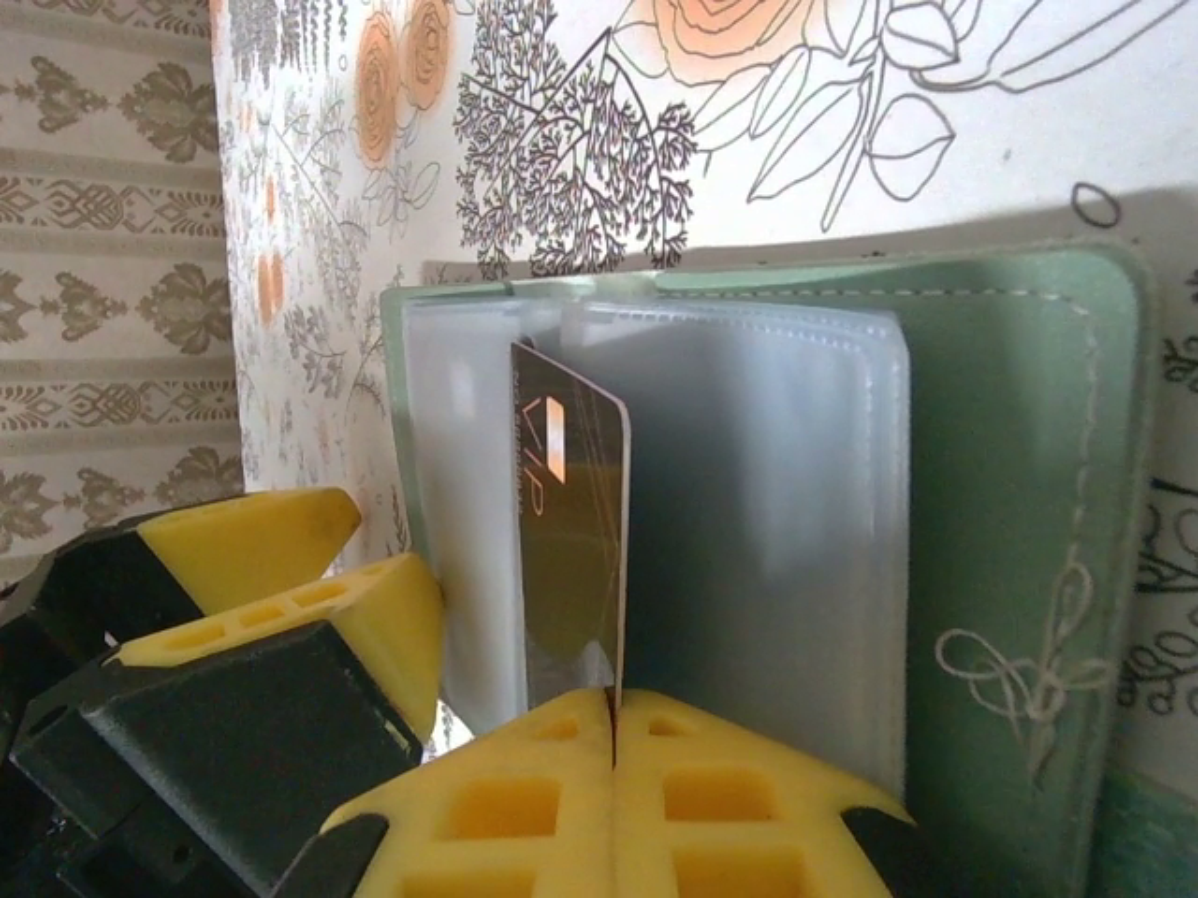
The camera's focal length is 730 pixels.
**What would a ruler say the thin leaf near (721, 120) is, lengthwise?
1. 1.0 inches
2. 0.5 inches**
2

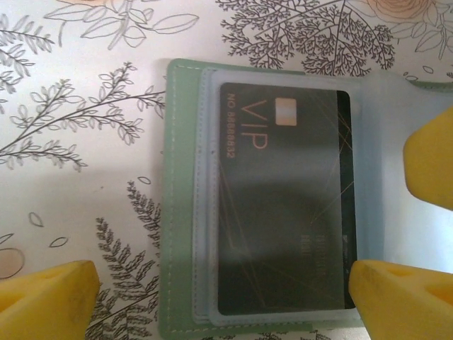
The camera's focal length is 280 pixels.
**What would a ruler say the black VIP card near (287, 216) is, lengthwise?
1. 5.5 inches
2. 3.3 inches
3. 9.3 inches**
2

